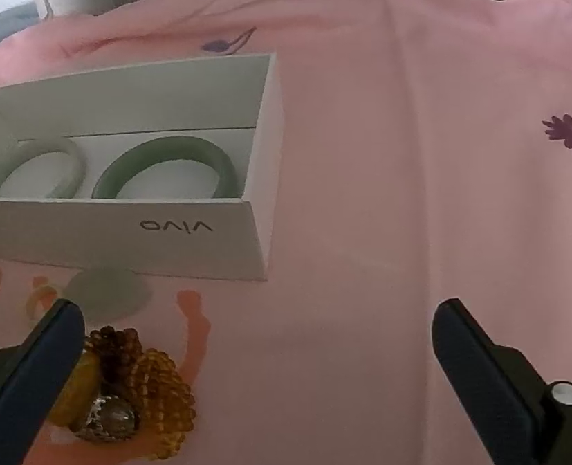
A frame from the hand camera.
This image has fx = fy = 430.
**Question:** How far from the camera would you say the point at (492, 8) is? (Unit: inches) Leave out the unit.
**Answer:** 9.2

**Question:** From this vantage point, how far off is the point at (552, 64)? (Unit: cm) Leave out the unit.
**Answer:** 22.7

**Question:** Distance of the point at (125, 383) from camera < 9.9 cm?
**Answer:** no

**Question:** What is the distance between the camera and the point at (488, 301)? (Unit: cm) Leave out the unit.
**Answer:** 14.8

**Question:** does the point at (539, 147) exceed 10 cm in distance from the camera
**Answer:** yes

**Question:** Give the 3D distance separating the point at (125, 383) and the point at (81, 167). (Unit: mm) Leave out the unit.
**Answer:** 134

